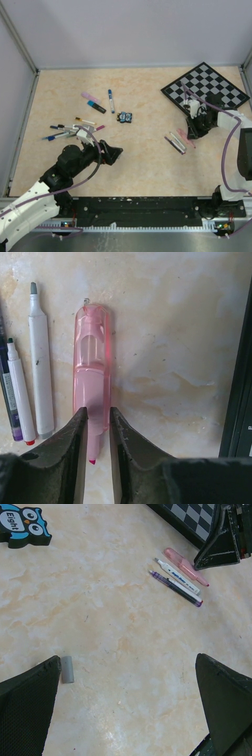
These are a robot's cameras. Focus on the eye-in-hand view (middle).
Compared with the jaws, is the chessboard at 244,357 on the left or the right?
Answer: right
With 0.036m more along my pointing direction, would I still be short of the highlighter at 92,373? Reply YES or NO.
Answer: NO
